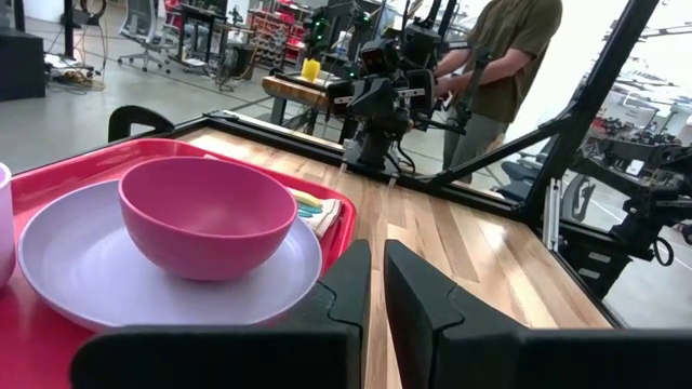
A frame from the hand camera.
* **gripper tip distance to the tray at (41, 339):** 0.27 meters
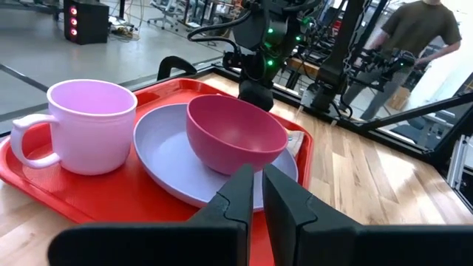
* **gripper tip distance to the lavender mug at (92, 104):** 0.28 meters
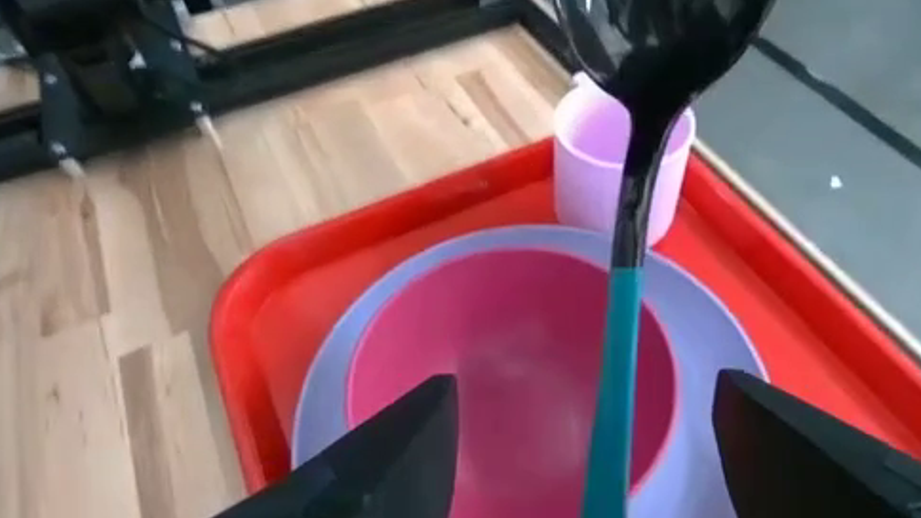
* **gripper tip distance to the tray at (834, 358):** 0.32 meters
